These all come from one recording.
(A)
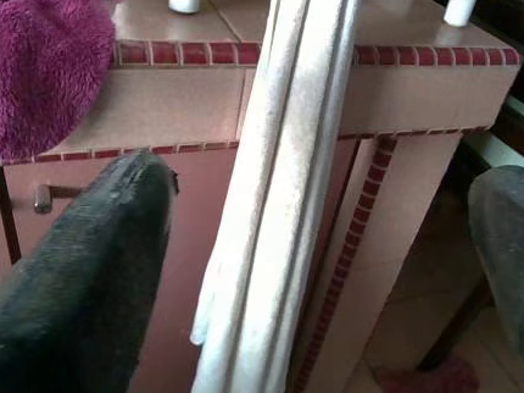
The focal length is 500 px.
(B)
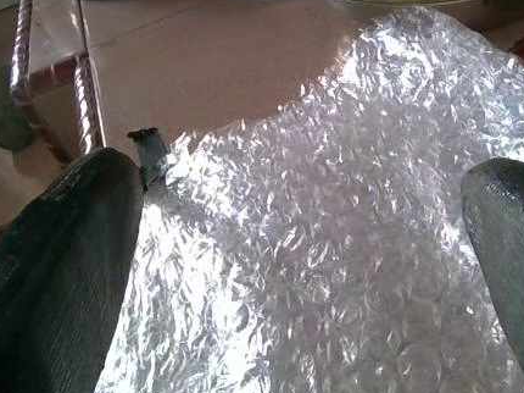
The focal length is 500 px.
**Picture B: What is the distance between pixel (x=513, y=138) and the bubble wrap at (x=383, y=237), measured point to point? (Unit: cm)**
4.8cm.

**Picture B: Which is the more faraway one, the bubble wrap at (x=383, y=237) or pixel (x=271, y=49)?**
Pixel (x=271, y=49).

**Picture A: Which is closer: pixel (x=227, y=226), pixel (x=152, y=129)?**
Pixel (x=152, y=129).

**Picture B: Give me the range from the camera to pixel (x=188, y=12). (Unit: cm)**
34.4cm.

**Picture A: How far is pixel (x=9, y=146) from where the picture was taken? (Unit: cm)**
28.4cm.

